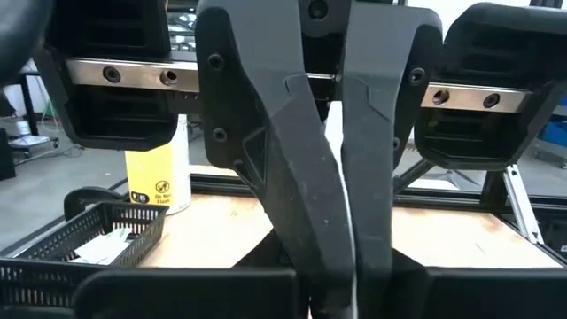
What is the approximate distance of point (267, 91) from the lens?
0.224ft

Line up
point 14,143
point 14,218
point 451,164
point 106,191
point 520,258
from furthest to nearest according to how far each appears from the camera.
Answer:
point 14,143, point 14,218, point 106,191, point 520,258, point 451,164

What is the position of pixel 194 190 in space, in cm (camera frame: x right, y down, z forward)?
(-19.7, 6.3, 62.1)

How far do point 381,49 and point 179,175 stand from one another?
492 millimetres

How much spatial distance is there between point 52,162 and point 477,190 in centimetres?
404.1

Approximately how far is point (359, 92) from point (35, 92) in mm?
5343

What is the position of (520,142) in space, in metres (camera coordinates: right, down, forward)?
(0.094, -0.008, 0.114)

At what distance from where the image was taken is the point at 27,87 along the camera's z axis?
3645 millimetres

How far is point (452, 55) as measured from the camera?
10.9 centimetres

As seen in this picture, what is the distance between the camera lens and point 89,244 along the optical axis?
0.39 meters

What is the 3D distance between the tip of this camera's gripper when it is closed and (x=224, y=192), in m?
0.53

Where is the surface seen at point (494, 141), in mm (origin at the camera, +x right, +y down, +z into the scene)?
(91, -9, 123)

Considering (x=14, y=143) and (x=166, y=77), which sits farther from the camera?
(x=14, y=143)

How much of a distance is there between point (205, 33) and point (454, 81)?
0.10 metres

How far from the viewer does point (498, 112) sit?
4.62 inches

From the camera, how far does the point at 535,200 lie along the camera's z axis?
590mm

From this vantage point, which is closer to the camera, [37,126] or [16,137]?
[16,137]

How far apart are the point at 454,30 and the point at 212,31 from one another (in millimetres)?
86

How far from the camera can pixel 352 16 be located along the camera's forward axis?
0.08 metres

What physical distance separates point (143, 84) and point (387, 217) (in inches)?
3.60

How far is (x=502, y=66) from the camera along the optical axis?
4.27 inches

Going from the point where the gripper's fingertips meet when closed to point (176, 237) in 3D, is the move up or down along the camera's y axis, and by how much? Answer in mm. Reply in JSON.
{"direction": "down", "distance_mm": 100}

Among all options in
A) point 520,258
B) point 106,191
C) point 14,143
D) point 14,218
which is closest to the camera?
point 520,258

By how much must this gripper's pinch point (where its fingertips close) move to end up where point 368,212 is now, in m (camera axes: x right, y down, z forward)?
(0.009, -0.008, -0.046)

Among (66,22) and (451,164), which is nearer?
(66,22)

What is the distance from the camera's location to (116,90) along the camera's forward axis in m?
0.11

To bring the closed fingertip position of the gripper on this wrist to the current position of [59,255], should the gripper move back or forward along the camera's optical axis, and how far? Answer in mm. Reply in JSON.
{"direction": "forward", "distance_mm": 252}
